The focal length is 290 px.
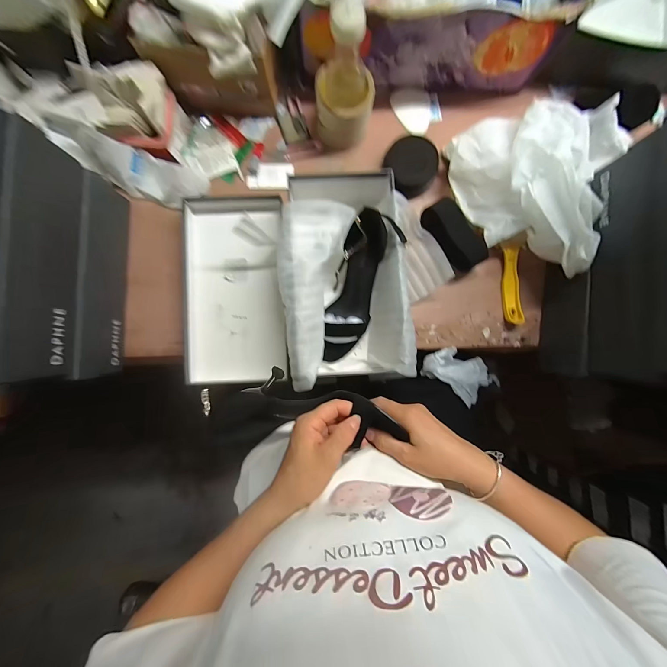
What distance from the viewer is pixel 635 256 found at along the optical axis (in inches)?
13.96

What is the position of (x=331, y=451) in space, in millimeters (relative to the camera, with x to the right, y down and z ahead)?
(-2, 115, 289)

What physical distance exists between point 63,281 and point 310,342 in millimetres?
337

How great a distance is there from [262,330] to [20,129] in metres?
0.37

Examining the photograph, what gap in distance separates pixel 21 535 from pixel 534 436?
207.7cm

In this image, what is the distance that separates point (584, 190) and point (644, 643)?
475mm

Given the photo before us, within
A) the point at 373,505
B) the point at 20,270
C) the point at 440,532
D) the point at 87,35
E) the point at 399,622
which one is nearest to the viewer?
the point at 399,622

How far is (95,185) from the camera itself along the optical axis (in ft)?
1.43

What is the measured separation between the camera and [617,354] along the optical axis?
0.38 m

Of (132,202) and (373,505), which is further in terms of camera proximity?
(132,202)

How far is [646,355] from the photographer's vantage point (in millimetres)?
337

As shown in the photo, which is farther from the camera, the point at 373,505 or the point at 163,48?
the point at 163,48

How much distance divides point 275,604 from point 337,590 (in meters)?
0.04

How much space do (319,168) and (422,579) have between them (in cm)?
56.7

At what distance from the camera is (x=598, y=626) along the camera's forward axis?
0.18 meters

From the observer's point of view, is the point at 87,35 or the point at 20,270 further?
the point at 87,35

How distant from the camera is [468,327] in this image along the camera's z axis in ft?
1.69

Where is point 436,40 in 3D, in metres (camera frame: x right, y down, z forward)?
(0.149, -0.426, 0.423)

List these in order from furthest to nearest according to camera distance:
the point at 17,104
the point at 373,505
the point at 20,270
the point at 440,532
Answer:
1. the point at 17,104
2. the point at 20,270
3. the point at 373,505
4. the point at 440,532

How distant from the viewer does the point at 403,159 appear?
0.49m

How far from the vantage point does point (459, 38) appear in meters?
0.42

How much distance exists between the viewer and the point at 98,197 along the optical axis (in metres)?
0.44

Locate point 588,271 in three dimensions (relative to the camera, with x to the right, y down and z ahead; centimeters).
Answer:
(36.8, -9.0, 42.1)
